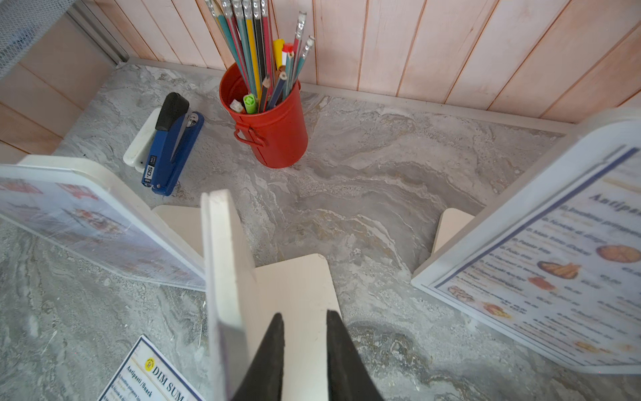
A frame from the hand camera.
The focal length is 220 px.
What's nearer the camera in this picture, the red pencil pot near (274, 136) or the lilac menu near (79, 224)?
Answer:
The lilac menu.
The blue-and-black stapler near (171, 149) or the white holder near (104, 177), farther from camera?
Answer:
The blue-and-black stapler.
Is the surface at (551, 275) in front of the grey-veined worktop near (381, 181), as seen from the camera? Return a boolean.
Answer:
True
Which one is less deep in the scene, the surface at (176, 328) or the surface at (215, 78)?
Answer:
The surface at (176, 328).
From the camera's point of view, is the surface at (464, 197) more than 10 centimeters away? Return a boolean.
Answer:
True
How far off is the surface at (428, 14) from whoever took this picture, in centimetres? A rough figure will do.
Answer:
29 centimeters.
